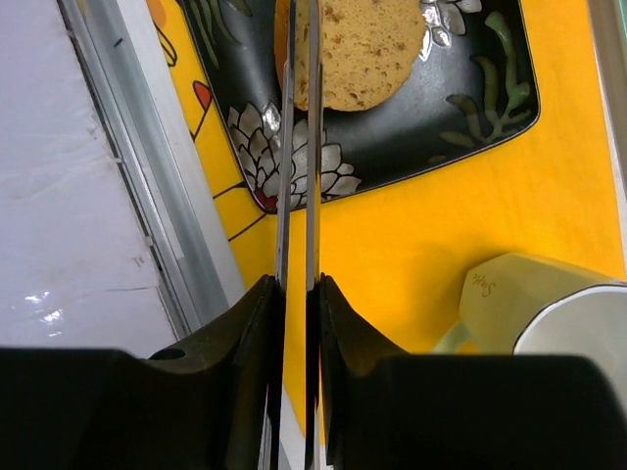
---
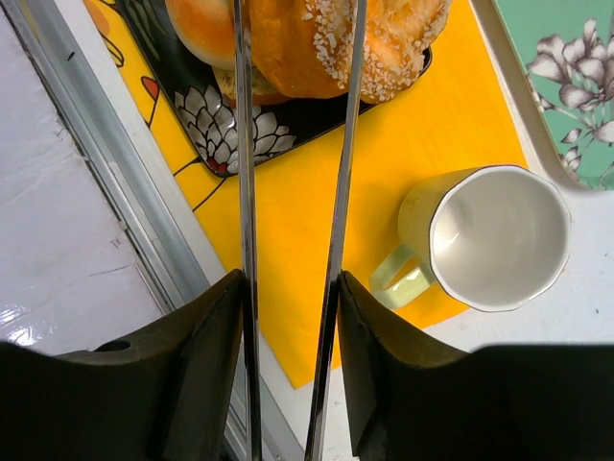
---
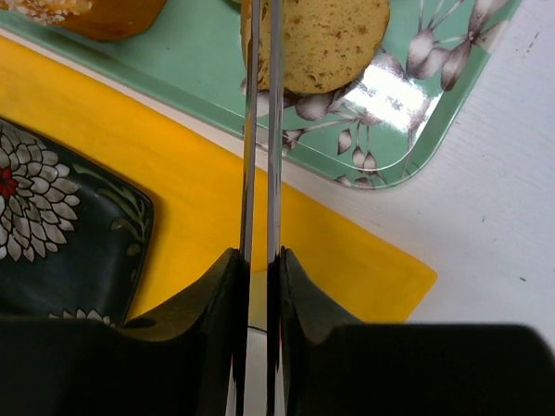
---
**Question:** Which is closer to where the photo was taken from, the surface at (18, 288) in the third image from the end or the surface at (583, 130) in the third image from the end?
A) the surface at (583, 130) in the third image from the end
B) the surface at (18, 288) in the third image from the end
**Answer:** A

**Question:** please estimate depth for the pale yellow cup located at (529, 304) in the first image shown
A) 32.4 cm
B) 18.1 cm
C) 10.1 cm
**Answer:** B

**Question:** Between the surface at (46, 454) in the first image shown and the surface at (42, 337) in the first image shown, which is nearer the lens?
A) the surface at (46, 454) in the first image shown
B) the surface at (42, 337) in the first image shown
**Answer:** A

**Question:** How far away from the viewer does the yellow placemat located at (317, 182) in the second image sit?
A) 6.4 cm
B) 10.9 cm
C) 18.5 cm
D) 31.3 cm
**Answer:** D

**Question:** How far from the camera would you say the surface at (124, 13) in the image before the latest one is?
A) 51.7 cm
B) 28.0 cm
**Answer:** B

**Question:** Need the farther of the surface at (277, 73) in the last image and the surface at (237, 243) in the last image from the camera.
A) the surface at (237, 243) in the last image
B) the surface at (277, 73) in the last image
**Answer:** A

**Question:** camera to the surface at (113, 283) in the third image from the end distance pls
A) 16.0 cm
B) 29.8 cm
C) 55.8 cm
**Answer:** B

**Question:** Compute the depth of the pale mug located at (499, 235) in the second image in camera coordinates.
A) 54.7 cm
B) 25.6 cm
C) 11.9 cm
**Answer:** B

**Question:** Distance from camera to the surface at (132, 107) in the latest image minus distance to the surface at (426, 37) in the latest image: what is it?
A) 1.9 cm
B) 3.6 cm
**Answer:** B

